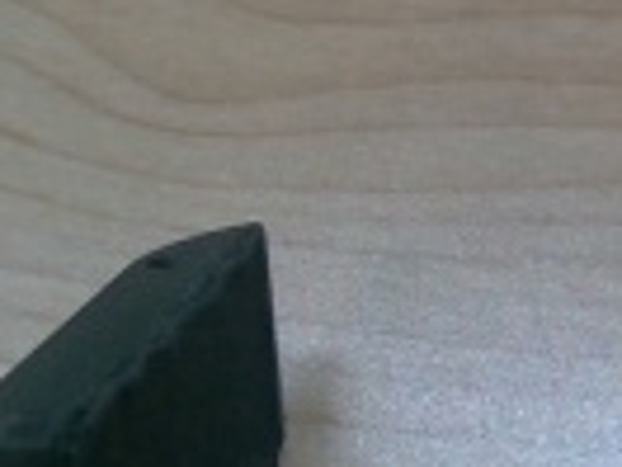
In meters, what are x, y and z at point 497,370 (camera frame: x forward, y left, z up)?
(0.108, -0.020, -0.015)

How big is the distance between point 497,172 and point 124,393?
0.061 meters

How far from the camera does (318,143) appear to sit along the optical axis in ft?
0.415

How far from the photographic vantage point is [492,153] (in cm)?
12.0

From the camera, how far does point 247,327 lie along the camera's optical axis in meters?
0.087

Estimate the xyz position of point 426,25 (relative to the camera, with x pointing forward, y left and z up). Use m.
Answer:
(0.131, -0.015, 0.027)

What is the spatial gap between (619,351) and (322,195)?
0.039 m

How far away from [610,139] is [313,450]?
0.161 feet

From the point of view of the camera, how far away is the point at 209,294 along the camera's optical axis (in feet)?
0.268

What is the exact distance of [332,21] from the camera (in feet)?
0.442

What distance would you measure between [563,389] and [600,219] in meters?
0.021

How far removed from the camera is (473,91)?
12.5cm

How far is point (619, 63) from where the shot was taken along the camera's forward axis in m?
0.122

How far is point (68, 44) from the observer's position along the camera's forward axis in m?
0.142

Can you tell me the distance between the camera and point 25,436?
0.067m

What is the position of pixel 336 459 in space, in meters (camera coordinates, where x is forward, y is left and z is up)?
(0.108, -0.003, -0.023)
